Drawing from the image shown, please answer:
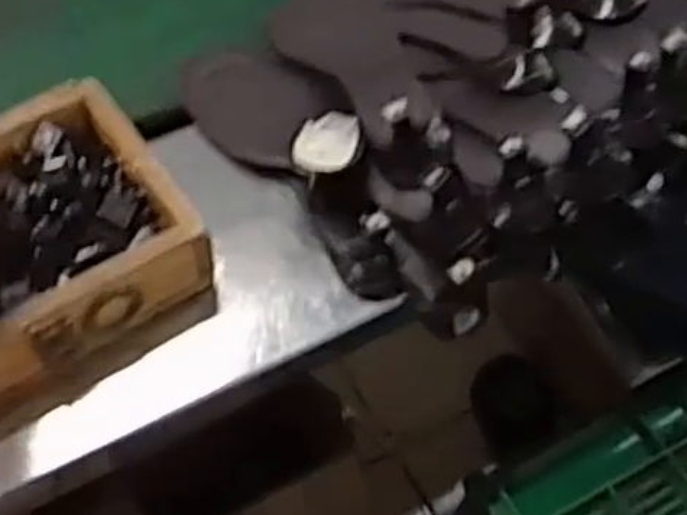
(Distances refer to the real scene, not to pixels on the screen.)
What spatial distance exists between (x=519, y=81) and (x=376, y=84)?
3.82 inches

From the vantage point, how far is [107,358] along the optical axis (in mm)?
613

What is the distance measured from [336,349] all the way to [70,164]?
209mm

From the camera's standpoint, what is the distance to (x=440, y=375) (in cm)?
148.3

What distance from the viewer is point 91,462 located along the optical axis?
0.56 metres

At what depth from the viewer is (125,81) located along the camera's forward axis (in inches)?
28.45

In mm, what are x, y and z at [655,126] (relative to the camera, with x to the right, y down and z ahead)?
(199, -83, 626)

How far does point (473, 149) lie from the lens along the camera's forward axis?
2.031 feet

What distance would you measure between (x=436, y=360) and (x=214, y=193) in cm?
87.3

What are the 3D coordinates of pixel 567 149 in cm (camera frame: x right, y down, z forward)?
(13.2, -6.3, 57.8)

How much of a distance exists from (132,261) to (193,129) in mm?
146

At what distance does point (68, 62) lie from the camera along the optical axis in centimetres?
73.7

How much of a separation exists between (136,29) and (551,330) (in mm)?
814

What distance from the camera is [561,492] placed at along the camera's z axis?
79.7 cm

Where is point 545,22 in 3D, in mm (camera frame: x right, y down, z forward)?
(139, -161, 675)

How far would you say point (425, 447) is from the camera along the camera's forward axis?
1497 millimetres

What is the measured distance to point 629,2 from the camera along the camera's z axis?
67.0 cm
